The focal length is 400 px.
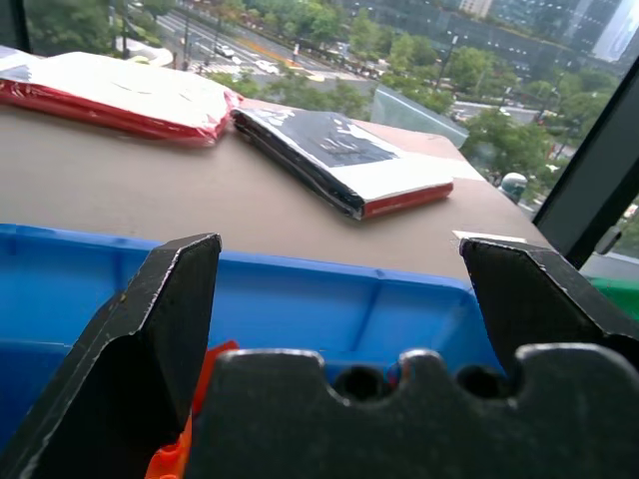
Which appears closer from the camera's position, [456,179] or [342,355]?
[342,355]

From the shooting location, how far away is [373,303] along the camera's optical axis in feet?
0.689

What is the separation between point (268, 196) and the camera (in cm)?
38.9

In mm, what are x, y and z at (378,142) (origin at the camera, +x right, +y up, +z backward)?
(88, 135, -550)

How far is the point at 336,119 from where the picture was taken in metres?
0.587

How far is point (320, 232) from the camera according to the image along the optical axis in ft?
1.173

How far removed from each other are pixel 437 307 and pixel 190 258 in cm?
17.0

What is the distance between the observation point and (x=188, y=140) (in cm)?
42.9

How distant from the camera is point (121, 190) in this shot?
1.078 ft

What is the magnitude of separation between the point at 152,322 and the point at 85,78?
49.2 centimetres

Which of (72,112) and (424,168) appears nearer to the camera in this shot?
(72,112)

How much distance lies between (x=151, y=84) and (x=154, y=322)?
0.500 m

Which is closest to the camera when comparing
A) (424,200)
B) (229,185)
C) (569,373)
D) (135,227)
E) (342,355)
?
(569,373)

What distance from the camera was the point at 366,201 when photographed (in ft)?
1.248

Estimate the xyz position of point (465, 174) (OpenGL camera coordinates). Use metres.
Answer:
(0.243, 0.105, -0.638)

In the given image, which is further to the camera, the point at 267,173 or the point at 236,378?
the point at 267,173

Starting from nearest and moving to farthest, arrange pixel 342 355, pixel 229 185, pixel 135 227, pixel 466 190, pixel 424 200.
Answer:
1. pixel 342 355
2. pixel 135 227
3. pixel 229 185
4. pixel 424 200
5. pixel 466 190

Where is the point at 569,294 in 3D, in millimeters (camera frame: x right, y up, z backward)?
(42, -9, -64)

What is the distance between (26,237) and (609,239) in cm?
121.1

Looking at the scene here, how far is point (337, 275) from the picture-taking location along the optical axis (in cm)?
19.8

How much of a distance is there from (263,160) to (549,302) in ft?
1.372

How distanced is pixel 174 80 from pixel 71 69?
11.7 centimetres

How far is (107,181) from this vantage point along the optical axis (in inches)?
13.17
